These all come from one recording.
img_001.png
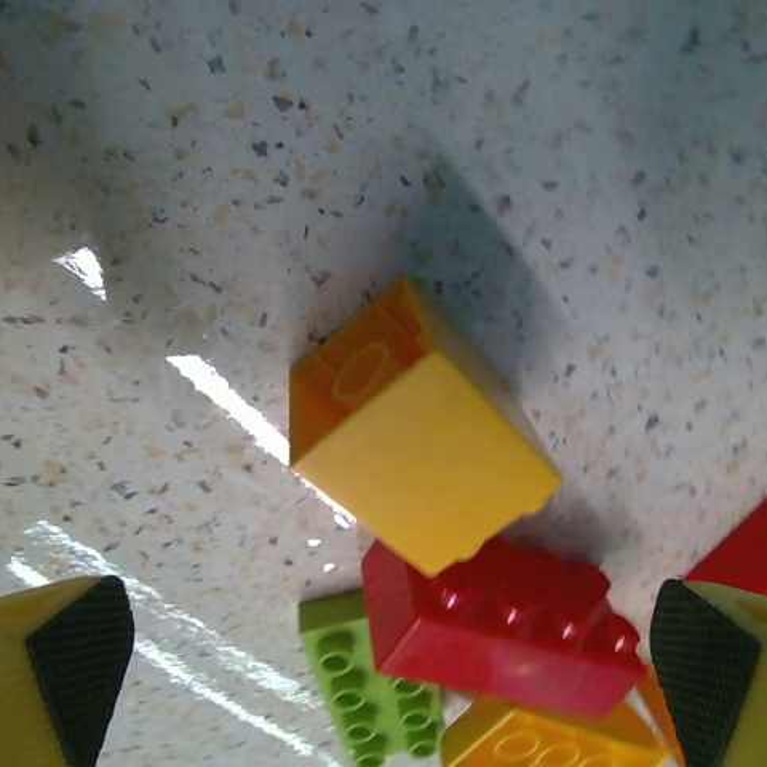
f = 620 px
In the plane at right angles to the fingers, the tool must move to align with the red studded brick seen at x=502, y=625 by 0.024 m right and 0.033 m down.
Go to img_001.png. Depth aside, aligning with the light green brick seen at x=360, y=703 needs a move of 0.008 m left and 0.078 m down.
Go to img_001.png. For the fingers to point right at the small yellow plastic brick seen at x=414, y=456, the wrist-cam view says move up.
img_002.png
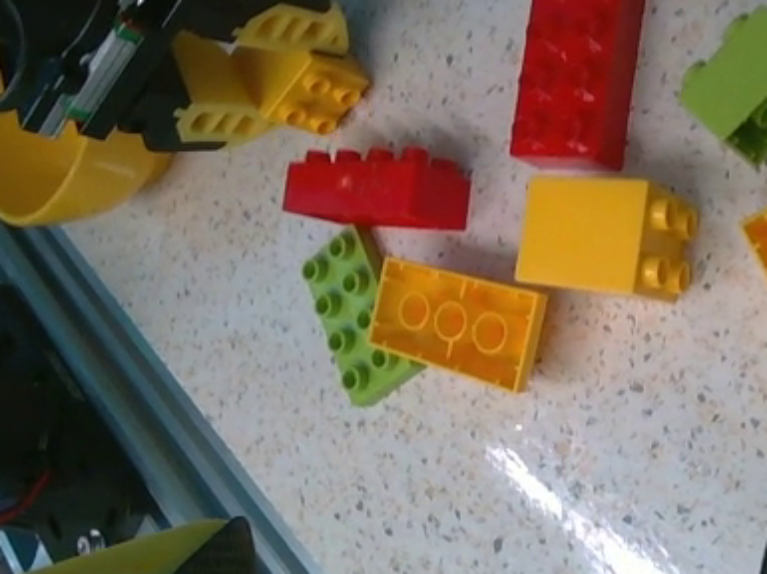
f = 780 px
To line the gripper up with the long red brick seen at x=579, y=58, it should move 0.023 m right and 0.024 m up.
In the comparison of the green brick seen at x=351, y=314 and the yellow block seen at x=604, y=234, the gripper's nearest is the yellow block.
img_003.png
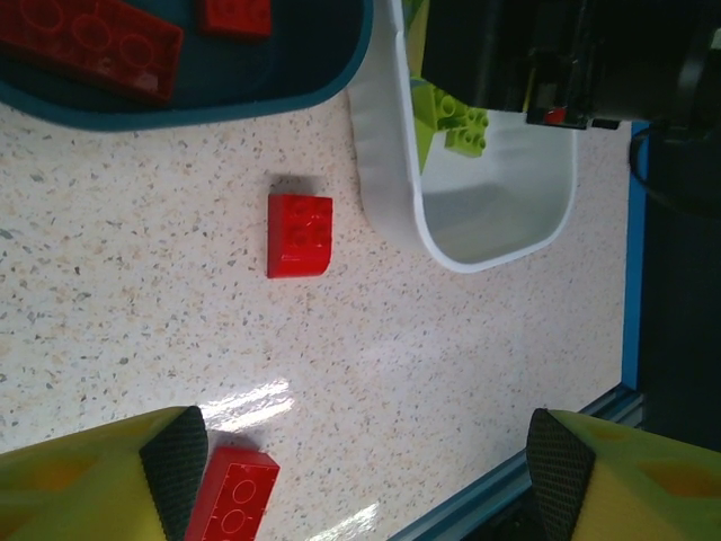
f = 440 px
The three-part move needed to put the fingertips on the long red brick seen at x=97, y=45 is 0.108 m left, 0.074 m up and 0.125 m forward.
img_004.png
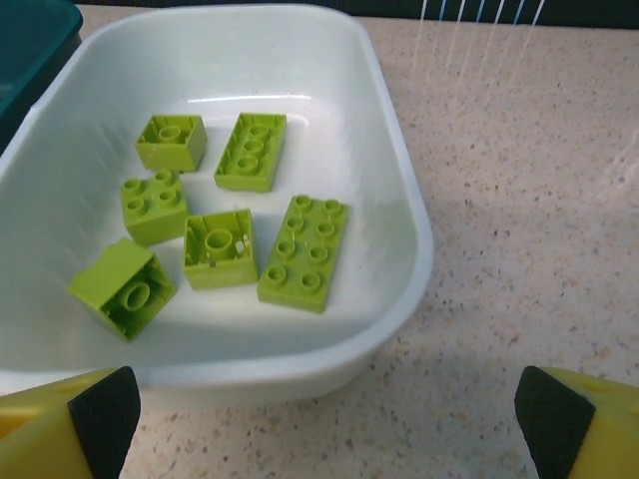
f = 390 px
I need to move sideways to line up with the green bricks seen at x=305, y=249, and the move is 0.010 m left.
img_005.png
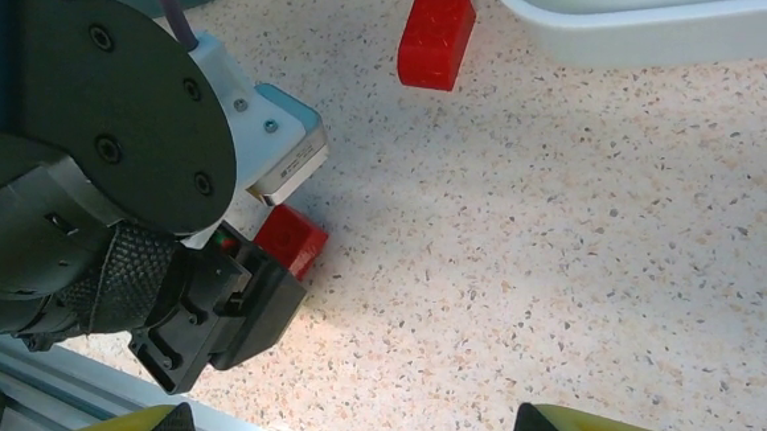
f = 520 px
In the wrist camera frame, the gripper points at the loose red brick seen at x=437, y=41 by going up.
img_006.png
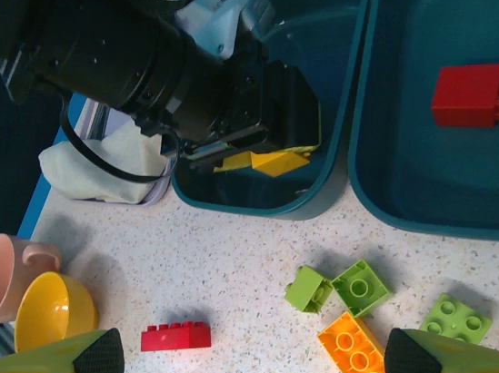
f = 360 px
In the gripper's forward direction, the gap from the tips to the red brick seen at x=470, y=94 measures 0.186 m.
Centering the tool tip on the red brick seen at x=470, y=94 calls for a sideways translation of 0.150 m right.
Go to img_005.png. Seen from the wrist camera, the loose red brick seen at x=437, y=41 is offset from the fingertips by 0.047 m right.
